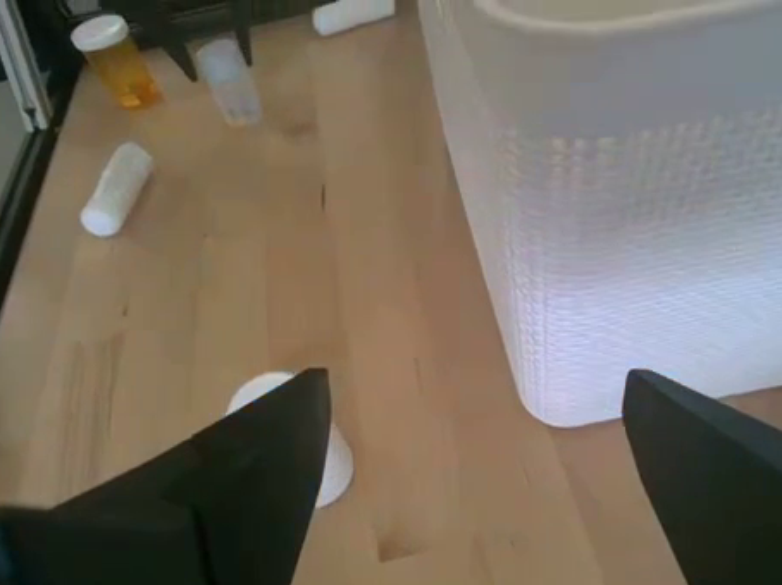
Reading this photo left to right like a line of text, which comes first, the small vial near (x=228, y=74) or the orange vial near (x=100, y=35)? The orange vial.
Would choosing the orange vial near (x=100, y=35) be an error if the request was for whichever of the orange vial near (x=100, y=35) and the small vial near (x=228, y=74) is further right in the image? Yes.
